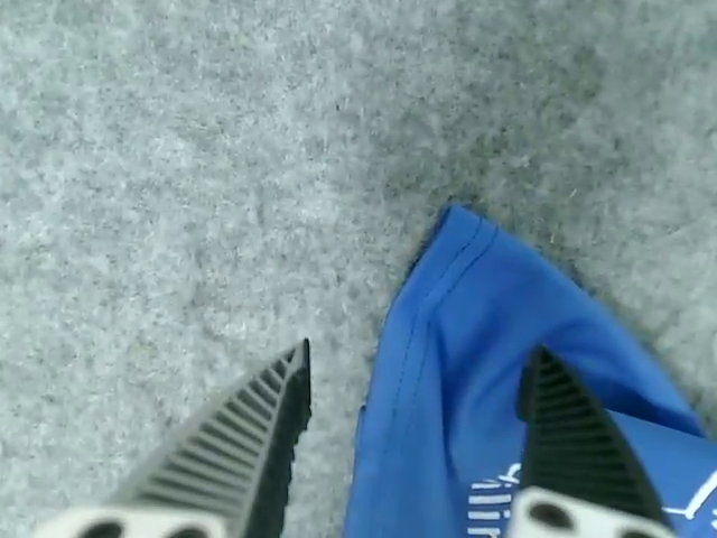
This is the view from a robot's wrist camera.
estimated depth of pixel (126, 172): 14.9 cm
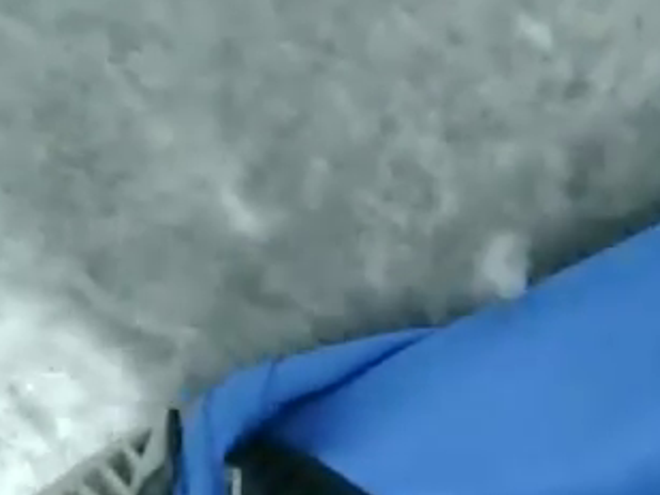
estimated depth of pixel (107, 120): 11.1 cm
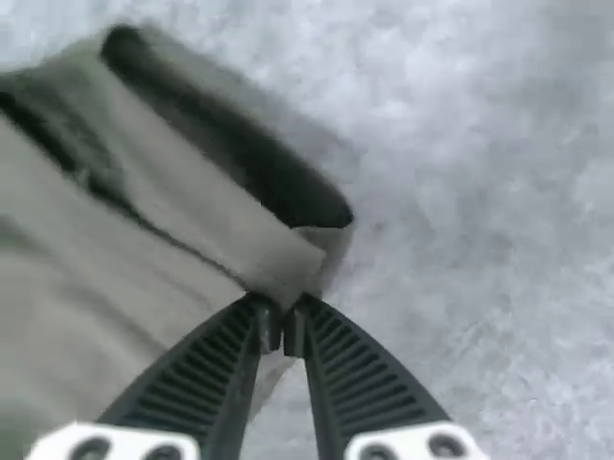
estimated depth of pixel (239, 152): 14.0 cm
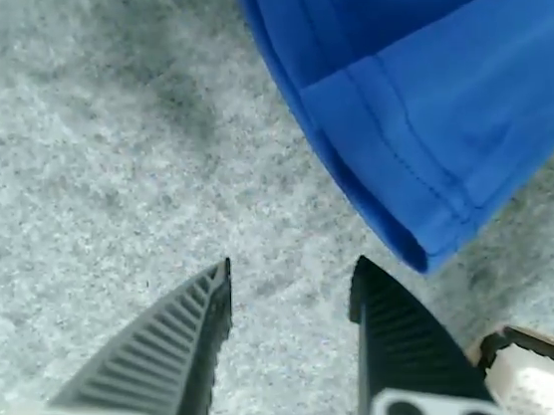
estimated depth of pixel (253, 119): 13.1 cm
